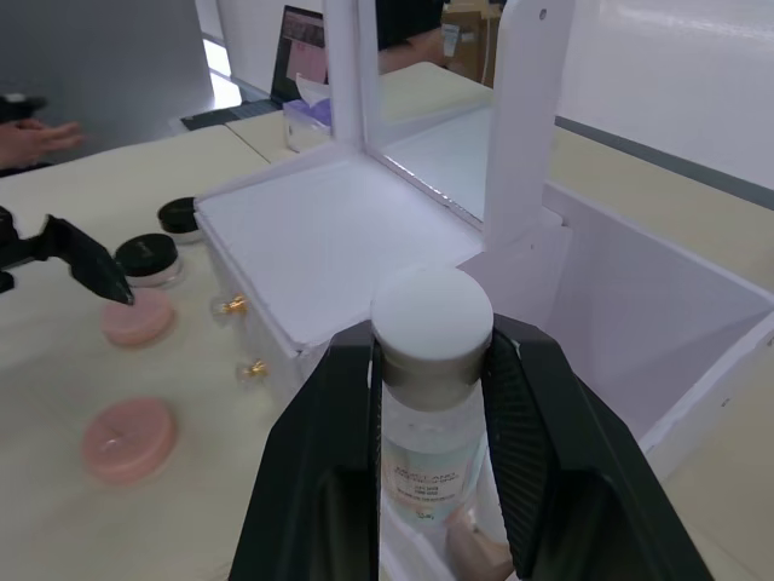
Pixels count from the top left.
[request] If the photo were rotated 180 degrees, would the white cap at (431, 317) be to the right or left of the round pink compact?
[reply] left
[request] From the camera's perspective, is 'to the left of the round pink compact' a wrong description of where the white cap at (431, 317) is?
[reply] yes
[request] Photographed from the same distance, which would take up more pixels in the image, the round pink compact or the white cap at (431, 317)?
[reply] the round pink compact
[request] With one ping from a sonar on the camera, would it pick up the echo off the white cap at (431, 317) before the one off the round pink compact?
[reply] yes
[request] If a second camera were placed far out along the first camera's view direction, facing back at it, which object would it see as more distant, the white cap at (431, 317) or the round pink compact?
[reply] the white cap
